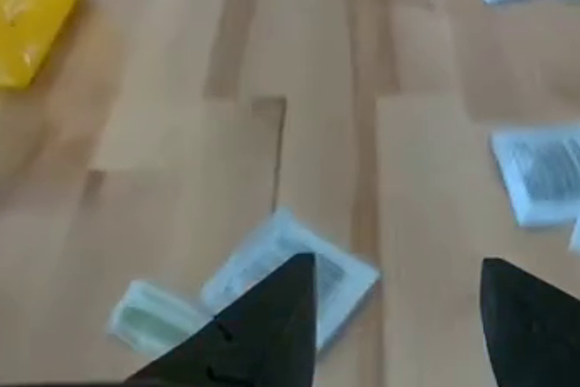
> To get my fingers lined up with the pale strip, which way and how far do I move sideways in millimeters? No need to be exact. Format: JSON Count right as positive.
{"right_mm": -84}
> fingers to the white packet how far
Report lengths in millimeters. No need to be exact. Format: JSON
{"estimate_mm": 115}
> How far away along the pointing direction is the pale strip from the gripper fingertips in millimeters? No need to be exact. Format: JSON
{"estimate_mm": 74}
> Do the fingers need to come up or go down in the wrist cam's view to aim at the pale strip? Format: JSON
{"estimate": "down"}
